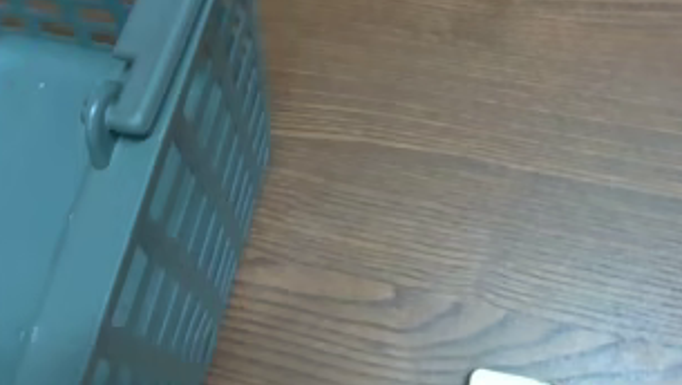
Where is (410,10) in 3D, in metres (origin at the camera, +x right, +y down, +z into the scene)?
(0.047, -0.123, 0.497)

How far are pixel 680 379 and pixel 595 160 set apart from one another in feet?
0.45

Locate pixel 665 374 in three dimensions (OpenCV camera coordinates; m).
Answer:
(0.181, 0.102, 0.406)

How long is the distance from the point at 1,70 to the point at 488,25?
0.32 m

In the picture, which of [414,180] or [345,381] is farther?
[414,180]

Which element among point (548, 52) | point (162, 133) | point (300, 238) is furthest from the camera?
point (548, 52)

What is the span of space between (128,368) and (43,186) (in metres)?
0.24

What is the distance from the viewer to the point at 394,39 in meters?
0.49

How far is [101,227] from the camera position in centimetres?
16.5

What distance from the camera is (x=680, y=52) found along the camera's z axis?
47.2cm

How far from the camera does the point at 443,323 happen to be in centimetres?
42.4

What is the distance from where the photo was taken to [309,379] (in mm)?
418

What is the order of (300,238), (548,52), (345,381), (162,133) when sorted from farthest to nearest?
(548,52), (300,238), (345,381), (162,133)

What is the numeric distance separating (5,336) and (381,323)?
219 mm

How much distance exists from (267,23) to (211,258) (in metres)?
0.22

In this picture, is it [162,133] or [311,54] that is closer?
[162,133]

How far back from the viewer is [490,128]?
463mm

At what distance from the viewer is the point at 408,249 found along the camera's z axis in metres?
0.44

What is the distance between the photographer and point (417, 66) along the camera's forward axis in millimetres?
482

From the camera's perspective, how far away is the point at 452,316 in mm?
424

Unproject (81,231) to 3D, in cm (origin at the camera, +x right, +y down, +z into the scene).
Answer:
(-5.9, 0.9, 16.5)

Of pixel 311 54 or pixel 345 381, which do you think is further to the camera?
pixel 311 54

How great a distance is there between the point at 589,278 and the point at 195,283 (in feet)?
0.78
